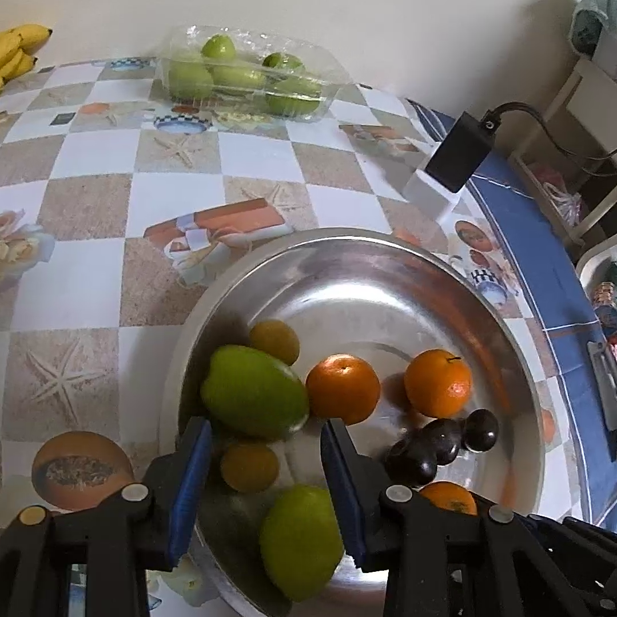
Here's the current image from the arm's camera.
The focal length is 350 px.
Which 3D move takes the green mango @ [251, 391] to the steel bowl @ [371, 296], stated as camera left/right, up/down and forward/back distances?
(A) 76 millimetres to the right; 49 millimetres down; 72 millimetres forward
(B) 76 millimetres to the left; 49 millimetres up; 72 millimetres forward
(C) 76 millimetres to the right; 49 millimetres up; 72 millimetres forward
(D) 76 millimetres to the left; 49 millimetres down; 72 millimetres forward
Answer: C
If the gripper picked up the steel bowl @ [371, 296], would it bring it closer to the camera or farther from the camera to place it at the green oval fruit @ [302, 549]?
(A) closer
(B) farther
Answer: A
Picture-wise, does getting the green oval fruit @ [302, 549] to the steel bowl @ [371, 296] require moving it down or up?
(A) up
(B) down
Answer: A
is the green mango less than 100 millimetres across
(A) Yes
(B) No
Answer: A
